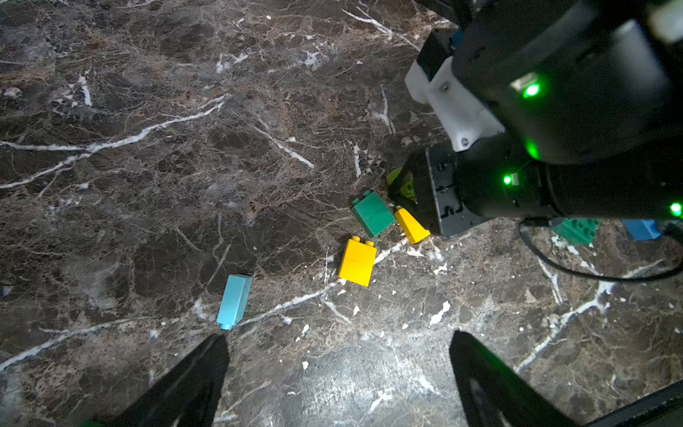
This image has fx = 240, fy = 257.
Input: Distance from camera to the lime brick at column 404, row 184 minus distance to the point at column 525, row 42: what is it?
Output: 0.176 m
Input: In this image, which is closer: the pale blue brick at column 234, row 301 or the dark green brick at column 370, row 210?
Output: the pale blue brick
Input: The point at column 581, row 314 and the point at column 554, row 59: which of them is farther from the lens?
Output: the point at column 581, row 314
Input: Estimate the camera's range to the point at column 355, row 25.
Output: 0.341 m
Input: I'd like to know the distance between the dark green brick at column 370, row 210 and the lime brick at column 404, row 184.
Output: 0.044 m
